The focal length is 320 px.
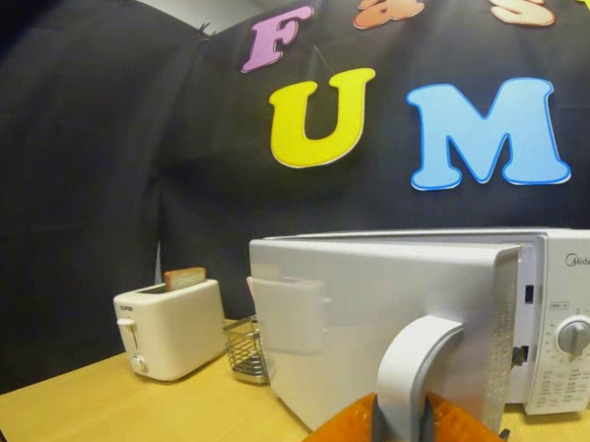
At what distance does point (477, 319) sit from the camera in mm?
104

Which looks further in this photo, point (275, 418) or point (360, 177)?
point (360, 177)

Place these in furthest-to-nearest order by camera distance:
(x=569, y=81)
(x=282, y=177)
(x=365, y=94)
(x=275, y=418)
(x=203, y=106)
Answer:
(x=203, y=106), (x=282, y=177), (x=365, y=94), (x=569, y=81), (x=275, y=418)

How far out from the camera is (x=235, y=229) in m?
0.890

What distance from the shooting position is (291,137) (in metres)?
0.822

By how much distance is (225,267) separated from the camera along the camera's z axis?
0.905m

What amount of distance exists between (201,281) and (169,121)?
775mm

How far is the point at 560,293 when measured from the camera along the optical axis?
0.206 m

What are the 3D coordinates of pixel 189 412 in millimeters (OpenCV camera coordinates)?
(-180, 293, 371)

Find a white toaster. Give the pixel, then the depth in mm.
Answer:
[168,329], 494 mm

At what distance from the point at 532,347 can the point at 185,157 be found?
1.071 metres

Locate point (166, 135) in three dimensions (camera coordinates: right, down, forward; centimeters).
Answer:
(-48.4, -35.8, 107.0)

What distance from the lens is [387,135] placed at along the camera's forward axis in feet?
2.224

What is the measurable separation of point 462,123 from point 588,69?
365 mm

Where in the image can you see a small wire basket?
[246,349]

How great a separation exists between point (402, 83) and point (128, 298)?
756 mm

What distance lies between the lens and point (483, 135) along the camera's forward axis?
1.818 feet

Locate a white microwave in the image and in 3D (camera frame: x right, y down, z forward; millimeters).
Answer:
[561, 315], at (234, 93, 203)

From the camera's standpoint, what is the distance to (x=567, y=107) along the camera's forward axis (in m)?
0.453

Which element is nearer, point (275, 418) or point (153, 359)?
point (275, 418)
